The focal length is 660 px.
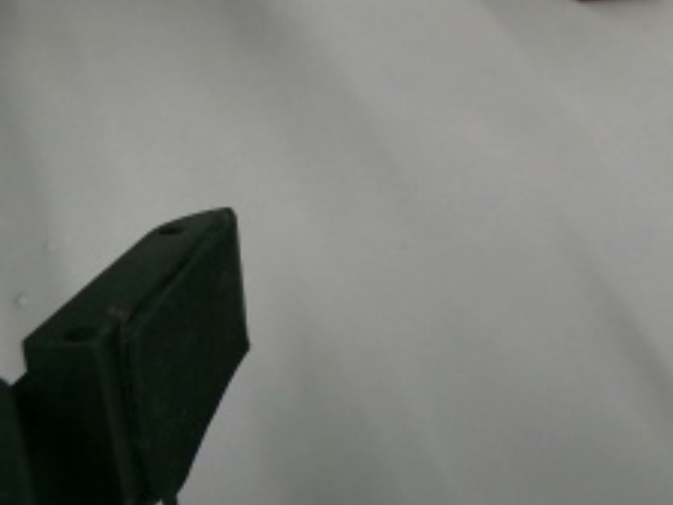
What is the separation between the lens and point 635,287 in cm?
17.6

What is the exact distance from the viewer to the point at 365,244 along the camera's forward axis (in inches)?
7.00

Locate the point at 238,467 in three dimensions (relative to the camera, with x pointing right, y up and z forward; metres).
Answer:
(-0.020, -0.046, 0.146)

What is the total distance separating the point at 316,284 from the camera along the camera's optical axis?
0.171 m

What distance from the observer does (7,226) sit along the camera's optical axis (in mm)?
174

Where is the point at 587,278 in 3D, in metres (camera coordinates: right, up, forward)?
(0.071, -0.007, 0.176)

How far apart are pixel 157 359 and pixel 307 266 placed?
98 mm

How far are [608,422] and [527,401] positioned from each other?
0.069 ft

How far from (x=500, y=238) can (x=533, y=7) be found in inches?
4.42

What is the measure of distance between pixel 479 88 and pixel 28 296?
0.144 m

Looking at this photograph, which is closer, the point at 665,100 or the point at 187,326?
the point at 187,326

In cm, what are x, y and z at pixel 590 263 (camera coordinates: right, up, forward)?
(7.3, -0.3, 17.9)

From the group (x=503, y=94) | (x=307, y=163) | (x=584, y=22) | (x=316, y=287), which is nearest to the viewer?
(x=316, y=287)

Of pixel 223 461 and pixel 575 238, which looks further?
pixel 575 238

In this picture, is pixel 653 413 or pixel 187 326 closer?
pixel 187 326

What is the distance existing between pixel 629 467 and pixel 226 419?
94 millimetres

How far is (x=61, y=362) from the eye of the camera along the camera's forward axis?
68mm

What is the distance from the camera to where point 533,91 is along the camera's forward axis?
0.215m

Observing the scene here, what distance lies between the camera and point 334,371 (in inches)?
6.24

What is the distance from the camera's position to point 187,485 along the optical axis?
14.4 centimetres

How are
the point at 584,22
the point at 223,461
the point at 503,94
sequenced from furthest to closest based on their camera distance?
the point at 584,22 > the point at 503,94 > the point at 223,461

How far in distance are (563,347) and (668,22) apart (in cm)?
16.1

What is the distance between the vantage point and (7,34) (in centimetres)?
20.7
